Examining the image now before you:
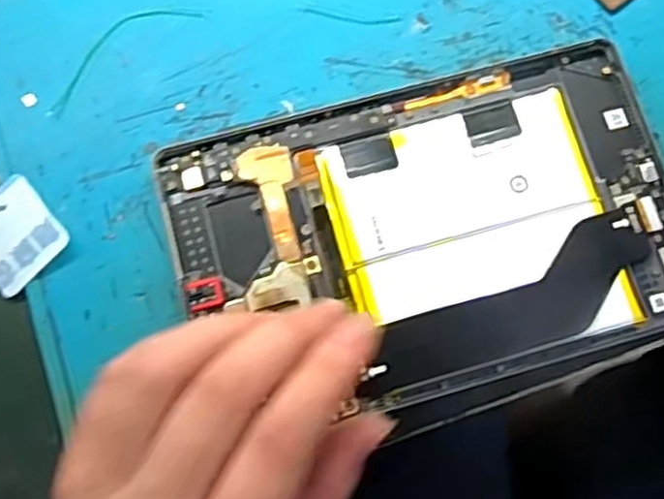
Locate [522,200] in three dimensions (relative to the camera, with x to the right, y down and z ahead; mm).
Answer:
(79, -21, 298)

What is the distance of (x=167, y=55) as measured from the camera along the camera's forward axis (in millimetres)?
319

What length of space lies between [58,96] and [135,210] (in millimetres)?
62

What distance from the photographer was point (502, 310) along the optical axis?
0.290 meters

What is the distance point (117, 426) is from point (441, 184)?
0.158 meters

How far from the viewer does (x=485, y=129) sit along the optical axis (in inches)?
11.98

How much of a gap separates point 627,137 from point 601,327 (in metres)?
0.085

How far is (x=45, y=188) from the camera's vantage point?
0.307 m

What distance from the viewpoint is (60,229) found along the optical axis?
30.0cm

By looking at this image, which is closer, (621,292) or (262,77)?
(621,292)

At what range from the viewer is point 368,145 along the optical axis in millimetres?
303

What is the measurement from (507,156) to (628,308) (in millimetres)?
79

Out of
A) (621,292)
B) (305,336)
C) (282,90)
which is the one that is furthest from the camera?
(282,90)

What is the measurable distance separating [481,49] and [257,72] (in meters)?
0.100

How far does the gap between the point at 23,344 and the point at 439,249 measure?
172 millimetres

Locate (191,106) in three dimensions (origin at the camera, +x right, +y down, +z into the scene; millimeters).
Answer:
(-61, -62, 315)

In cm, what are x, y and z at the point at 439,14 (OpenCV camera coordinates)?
(4.9, -10.6, 32.1)

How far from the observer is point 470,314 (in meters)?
0.290

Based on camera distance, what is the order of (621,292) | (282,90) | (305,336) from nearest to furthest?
(305,336) → (621,292) → (282,90)

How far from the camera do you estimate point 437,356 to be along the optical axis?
28.7 cm

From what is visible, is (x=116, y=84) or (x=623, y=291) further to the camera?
(x=116, y=84)

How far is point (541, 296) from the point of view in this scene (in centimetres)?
28.8

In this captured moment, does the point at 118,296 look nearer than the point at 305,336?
No
